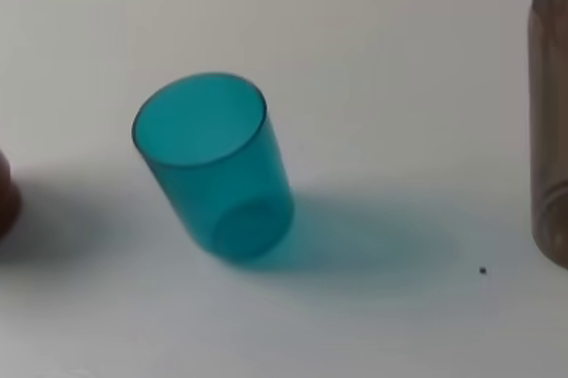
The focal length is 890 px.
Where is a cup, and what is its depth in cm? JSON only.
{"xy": [200, 132], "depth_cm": 44.1}
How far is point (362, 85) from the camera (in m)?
0.530
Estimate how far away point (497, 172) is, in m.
0.477
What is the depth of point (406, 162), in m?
0.488
